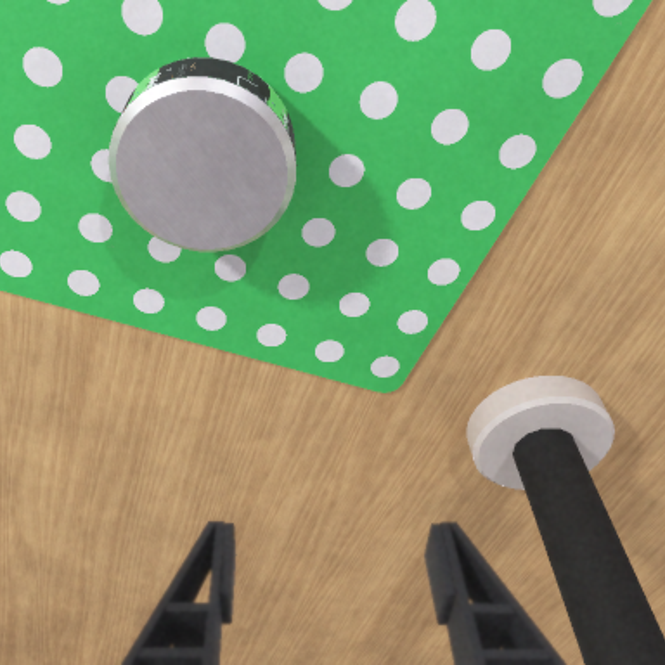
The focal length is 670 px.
depth from camera for the can
(Unit: inches) No need to be exact. Looks like 12 inches.
Still short of point 428,180 after the jaws advance 5 inches straight ahead? Answer yes or no. yes
Along the gripper's pointing direction, how far is the fingertip plane from point 664,272, in inches? No need to be exact. Still 10 inches.
What's the along-axis gap between the gripper tips and point 653,632, in inches? No need to be exact. Looks like 4 inches.
I need to center on the can. Shift left or right? Hmm, left.
